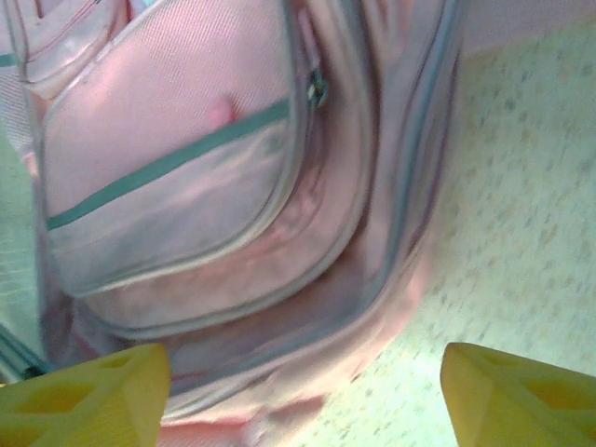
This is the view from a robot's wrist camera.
Where along the depth axis is point (504, 141), counting from the camera? (Unit: centimetres)
Answer:
Approximately 16.3 centimetres.
Tell me the distance from the viewpoint to point (84, 26). (Unit: centimetres)
Answer:
About 24.6 centimetres.
Please determine how far apart point (386, 43) and point (504, 141) are. (Unit: centimetres)
Answer:
~6.9 centimetres
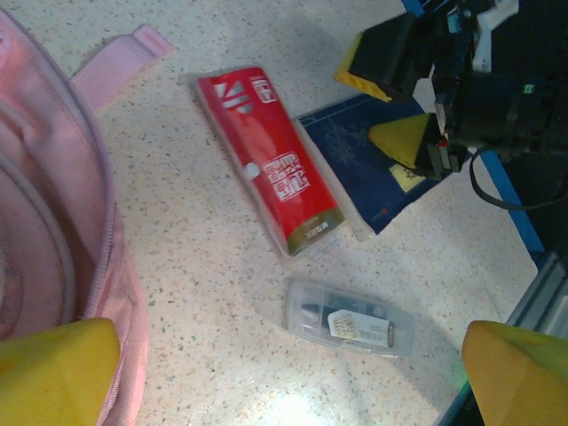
Where along the depth axis is point (370, 55), counting from the camera? (Unit: centimetres)
Answer:
Approximately 24.6 centimetres.
Tell me the distance from the viewpoint to point (65, 166). (Unit: centimetres)
Answer:
About 16.2 centimetres.
Please determine how far apart point (201, 136) and point (65, 166) are. (Unit: centimetres)
Answer:
~12.4 centimetres
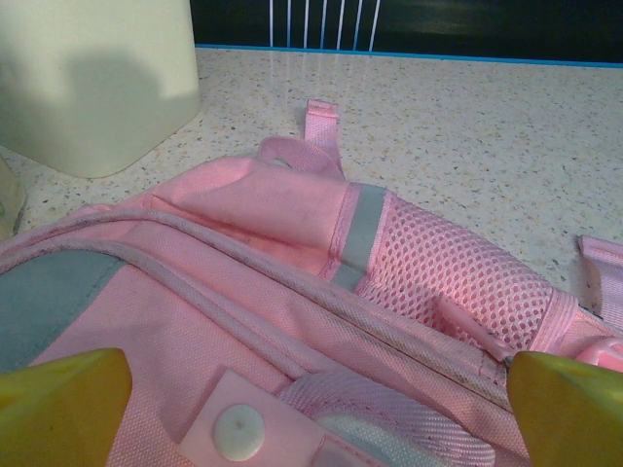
Where along the depth axis is point (511, 321), counting from the camera? (Unit: centimetres)
Answer:
Approximately 13.5 centimetres.
Tell me the distance from the viewpoint to point (161, 400). (Unit: centimetres)
Answer:
About 10.7 centimetres.
Please determine how far apart point (473, 46) and point (511, 321) are. (Unit: centimetres)
Answer:
~40.4 centimetres
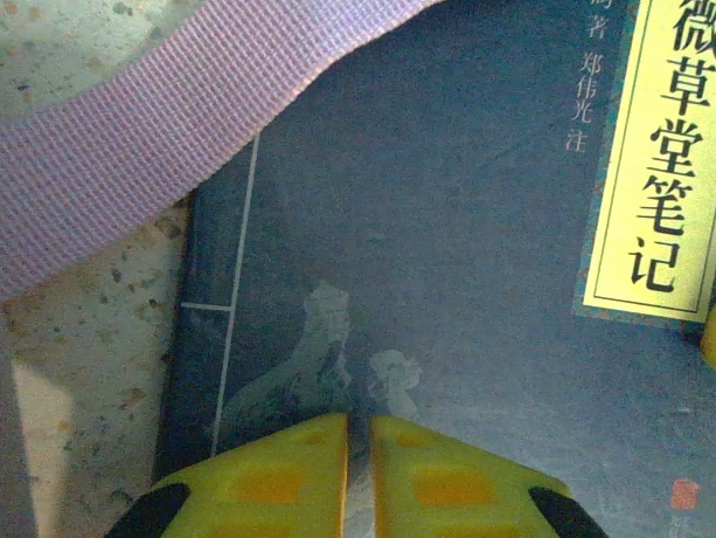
Where along the depth axis is point (76, 151), counting from the camera? (Unit: centimetres)
Answer:
Approximately 7.4 centimetres.
Tell me the distance from the viewpoint to point (652, 42). (Unit: centimetres)
Answer:
About 10.3 centimetres.
Please determine how far apart point (588, 445) and point (581, 74) are. (Unit: centimetres)
Answer:
~8.4 centimetres
